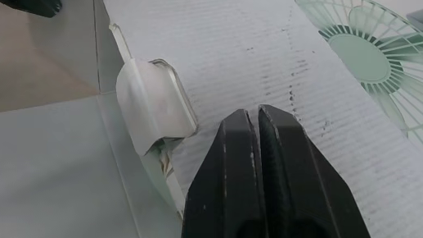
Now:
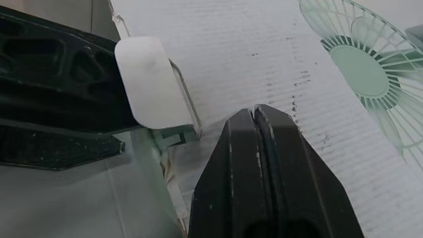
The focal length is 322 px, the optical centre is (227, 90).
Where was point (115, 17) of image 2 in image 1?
[112, 25]
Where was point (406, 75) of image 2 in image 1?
[409, 58]
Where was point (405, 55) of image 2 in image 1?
[407, 39]
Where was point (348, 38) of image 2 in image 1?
[346, 26]
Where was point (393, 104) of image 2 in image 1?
[396, 88]
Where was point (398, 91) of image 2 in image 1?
[400, 75]
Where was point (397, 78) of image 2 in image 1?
[399, 62]
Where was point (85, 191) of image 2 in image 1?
[100, 197]
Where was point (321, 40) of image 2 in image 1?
[319, 31]
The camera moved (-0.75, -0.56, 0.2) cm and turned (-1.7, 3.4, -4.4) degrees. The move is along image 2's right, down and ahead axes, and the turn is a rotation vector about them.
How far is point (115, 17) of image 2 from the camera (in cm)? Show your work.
In image 1: (112, 25)
Lens distortion: small
Corrected for the turn = (112, 25) rotated by (1.7, -3.4, 4.4) degrees = (95, 4)
Parallax in x = 95 - 115 = -20 px
Pixels from centre = 95 - 227 = -132 px
Depth = (focal length * move right - pixels from centre * move ahead) / parallax = (322 * (-0.75) - (-132) * 0.2) / (-20) = (-241.5 - (-26.4)) / (-20) = -215.1 / (-20) = 10.8 cm
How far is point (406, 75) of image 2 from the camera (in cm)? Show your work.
In image 1: (409, 58)
Lens distortion: small
Corrected for the turn = (409, 58) rotated by (1.7, -3.4, 4.4) degrees = (387, 62)
Parallax in x = 387 - 406 = -19 px
Pixels from centre = 387 - 227 = 160 px
Depth = (focal length * move right - pixels from centre * move ahead) / parallax = (322 * (-0.75) - 160 * 0.2) / (-19) = (-241.5 - 32) / (-19) = -273.5 / (-19) = 14.4 cm
